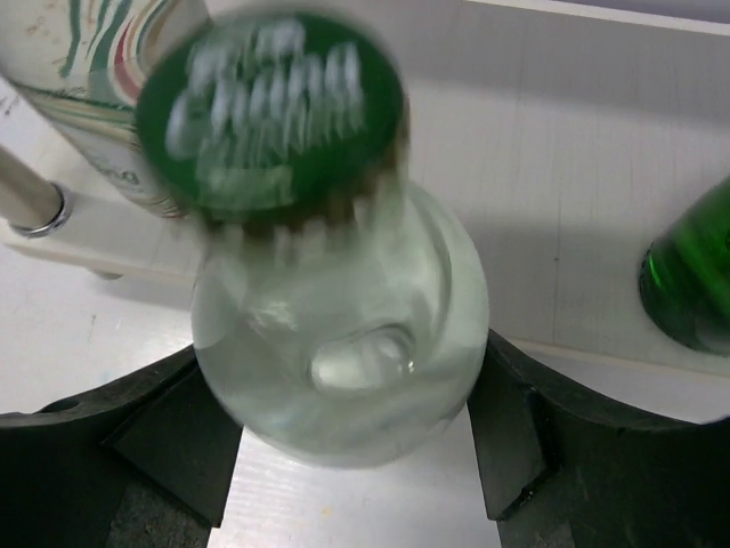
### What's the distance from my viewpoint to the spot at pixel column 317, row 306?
Looks like 3.6 inches.

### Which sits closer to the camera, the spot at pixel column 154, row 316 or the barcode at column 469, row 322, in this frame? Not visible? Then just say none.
none

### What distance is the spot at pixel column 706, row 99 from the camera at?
The camera is 9.2 inches from the spot at pixel column 706, row 99.

